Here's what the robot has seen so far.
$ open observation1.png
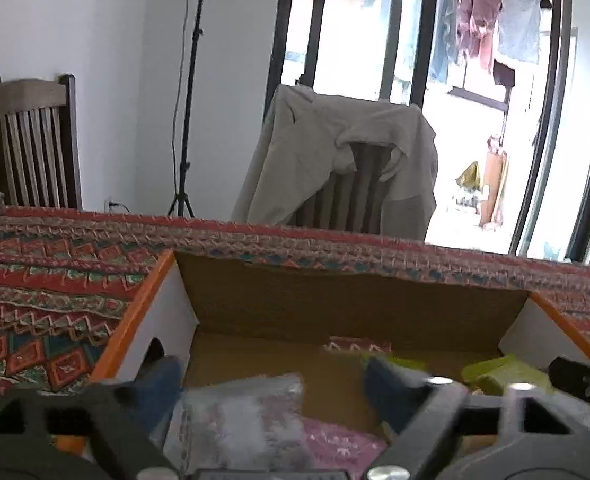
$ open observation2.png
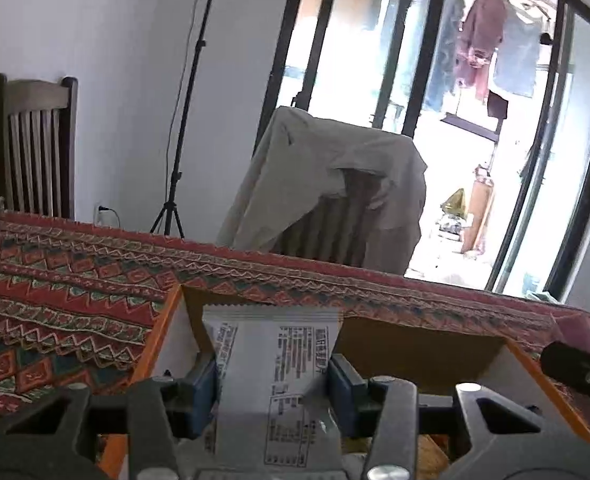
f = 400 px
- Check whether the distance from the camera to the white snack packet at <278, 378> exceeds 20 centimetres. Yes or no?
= no
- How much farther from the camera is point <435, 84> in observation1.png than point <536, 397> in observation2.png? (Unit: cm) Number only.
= 199.5
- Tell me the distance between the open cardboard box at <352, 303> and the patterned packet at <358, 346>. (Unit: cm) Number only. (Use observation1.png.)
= 3.9
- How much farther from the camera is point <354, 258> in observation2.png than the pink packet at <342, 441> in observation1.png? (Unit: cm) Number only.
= 102.3
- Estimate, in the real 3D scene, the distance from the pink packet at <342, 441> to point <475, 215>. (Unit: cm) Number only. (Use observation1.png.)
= 396.6
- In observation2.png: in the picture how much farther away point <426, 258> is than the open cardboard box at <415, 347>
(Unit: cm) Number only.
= 315.4
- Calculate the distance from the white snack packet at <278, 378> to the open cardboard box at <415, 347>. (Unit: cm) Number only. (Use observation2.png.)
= 25.8
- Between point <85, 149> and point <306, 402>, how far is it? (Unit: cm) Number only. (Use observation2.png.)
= 134.0
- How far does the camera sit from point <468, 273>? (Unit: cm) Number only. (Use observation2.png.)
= 332.2
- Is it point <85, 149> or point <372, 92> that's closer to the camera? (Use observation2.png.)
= point <85, 149>
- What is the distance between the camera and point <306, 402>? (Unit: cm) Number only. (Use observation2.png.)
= 12.0
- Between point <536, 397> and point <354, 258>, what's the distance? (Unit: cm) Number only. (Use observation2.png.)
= 93.1
